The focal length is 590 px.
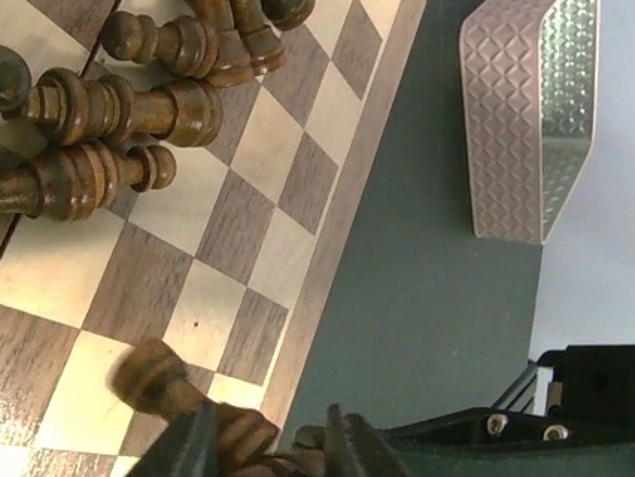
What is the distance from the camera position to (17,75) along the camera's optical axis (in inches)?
3.75

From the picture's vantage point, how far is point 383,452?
3.02 inches

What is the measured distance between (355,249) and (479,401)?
317mm

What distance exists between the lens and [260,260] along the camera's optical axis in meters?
0.205

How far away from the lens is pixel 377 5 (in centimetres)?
24.6

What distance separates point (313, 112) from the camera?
21.8cm

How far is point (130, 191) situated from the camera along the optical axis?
15.2 cm

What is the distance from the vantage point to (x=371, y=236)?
32.6 cm

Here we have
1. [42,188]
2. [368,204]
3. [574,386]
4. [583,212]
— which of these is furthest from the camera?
[583,212]

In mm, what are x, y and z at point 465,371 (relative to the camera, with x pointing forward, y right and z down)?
(511, 126, 114)

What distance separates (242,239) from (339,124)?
70 mm

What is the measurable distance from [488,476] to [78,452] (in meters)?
0.103

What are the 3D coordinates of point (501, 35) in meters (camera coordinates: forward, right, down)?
(0.372, 0.114, -0.127)

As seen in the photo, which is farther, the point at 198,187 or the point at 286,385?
the point at 286,385

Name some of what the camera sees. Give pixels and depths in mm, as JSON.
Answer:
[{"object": "board", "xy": [236, 221], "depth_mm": 190}]

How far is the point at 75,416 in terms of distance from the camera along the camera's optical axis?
14.8 cm

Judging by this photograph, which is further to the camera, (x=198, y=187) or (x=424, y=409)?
(x=424, y=409)

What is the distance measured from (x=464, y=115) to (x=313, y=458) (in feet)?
1.141
